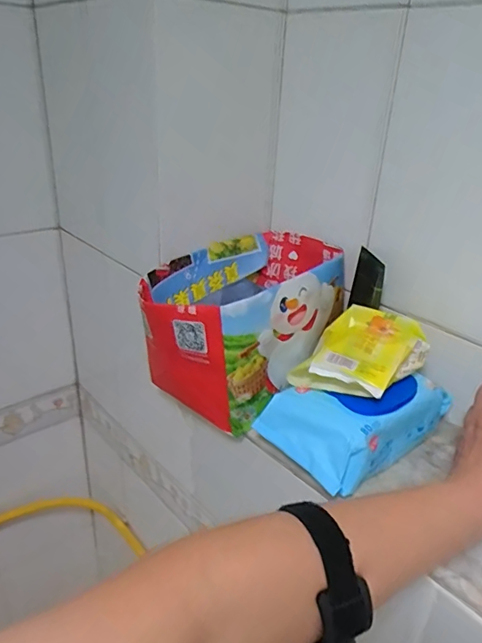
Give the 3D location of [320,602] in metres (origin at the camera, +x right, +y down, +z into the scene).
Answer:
(0.044, 0.156, 0.273)

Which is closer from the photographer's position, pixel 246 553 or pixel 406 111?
pixel 246 553

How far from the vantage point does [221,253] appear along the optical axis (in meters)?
0.623

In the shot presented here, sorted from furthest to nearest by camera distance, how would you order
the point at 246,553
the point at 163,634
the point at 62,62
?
the point at 62,62
the point at 246,553
the point at 163,634

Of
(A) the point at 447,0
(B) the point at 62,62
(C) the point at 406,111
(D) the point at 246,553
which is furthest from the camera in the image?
(B) the point at 62,62

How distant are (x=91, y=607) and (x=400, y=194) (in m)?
0.487

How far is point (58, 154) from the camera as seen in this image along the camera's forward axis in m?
0.737

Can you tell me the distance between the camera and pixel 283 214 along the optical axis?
26.13 inches

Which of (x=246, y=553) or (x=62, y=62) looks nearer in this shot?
(x=246, y=553)

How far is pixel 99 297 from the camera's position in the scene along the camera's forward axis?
878 mm

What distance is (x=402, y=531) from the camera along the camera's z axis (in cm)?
30.7

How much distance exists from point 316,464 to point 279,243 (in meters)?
0.321

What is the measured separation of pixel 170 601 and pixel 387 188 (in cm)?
46.1

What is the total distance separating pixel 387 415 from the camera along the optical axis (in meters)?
0.447

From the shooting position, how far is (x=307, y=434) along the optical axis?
44.0 cm

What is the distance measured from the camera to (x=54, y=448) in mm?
940

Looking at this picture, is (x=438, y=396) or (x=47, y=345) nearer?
(x=438, y=396)

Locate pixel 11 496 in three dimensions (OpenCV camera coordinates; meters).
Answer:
(-0.425, 0.324, 0.910)

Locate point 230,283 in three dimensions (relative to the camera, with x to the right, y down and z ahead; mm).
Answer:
(-14, -49, 633)

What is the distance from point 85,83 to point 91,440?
25.79 inches

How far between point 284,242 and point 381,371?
10.40 inches

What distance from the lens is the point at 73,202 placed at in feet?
2.602

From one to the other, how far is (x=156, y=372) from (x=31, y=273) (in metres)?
0.361
